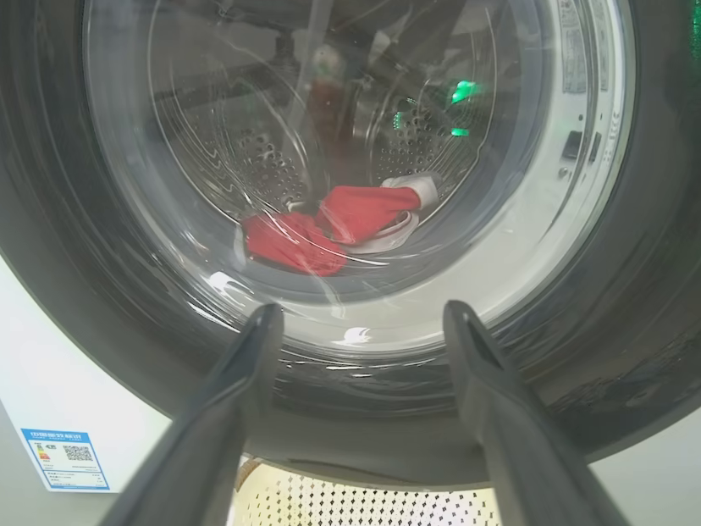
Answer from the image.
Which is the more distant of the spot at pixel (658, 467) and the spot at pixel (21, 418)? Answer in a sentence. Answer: My answer is the spot at pixel (658, 467).
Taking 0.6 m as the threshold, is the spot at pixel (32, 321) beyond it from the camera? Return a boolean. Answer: false
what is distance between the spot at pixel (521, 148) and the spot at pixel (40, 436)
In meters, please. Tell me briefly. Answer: 0.534 m
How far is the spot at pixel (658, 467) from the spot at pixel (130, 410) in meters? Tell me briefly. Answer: About 0.698 m apart.
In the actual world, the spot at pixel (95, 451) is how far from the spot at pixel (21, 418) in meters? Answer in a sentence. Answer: It comes to 0.078 m.
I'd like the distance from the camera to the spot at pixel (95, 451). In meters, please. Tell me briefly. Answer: Looks like 0.438 m.
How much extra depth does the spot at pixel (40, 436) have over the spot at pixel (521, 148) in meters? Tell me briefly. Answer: 0.109 m behind.
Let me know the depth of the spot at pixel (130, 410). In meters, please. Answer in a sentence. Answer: It's roughly 0.407 m from the lens.
